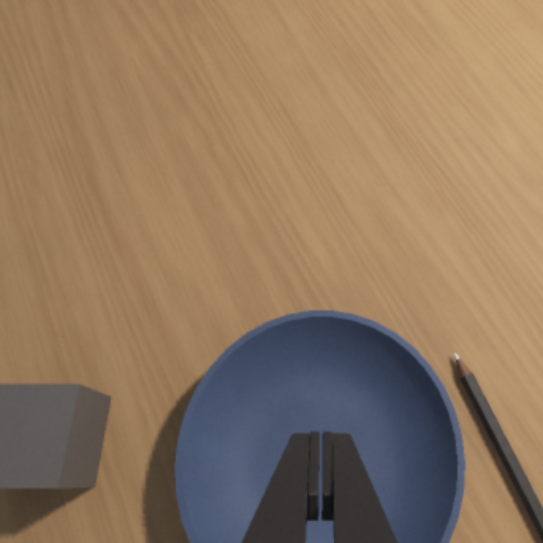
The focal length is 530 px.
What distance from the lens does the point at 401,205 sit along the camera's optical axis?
0.29 m

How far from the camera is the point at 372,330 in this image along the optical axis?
0.789ft

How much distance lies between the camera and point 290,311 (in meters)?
0.27

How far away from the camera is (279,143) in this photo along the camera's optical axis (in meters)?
0.31

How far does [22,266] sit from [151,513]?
0.457ft

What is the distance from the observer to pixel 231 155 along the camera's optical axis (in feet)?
1.00

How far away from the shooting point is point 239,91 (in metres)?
0.32

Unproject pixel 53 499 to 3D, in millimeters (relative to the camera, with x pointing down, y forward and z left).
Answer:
(96, 252, 92)

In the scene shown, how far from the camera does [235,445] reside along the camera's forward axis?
246 mm

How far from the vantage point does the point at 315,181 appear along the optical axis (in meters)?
0.30

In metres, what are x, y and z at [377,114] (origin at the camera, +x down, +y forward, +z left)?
(-0.096, 0.309, -0.065)

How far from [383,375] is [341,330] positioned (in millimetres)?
29
